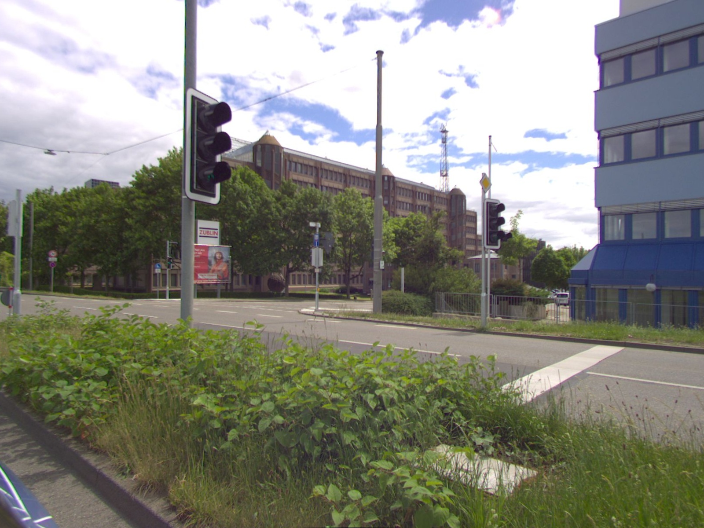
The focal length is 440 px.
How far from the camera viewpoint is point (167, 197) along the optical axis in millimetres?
42761

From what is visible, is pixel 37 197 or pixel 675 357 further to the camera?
pixel 37 197

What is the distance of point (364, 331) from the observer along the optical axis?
1177cm

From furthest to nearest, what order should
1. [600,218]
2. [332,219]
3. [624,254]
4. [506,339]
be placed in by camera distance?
[332,219] → [600,218] → [624,254] → [506,339]

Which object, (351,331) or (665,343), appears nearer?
(665,343)

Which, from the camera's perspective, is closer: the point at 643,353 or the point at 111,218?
the point at 643,353

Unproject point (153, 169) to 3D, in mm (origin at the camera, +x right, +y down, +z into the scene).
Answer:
(-21502, -9949, 47591)

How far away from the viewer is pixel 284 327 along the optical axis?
1279 centimetres

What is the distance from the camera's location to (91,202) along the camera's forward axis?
47479 millimetres

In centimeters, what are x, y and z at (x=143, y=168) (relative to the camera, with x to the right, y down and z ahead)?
(-2189, -973, 4617)

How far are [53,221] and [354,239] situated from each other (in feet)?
112

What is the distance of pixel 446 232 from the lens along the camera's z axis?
999 inches

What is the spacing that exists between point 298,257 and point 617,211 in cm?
2584

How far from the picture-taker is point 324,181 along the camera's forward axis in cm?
7941

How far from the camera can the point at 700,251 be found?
18096mm

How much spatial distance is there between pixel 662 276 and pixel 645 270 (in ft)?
2.06

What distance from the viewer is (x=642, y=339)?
920cm

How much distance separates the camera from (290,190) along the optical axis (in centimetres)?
4354

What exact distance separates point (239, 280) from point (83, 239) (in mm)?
25050

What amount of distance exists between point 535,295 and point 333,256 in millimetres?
18211

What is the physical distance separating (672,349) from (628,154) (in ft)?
49.8

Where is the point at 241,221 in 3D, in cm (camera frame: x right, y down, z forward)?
(-1065, -398, 4249)

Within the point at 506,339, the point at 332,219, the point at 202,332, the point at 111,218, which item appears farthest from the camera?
the point at 111,218
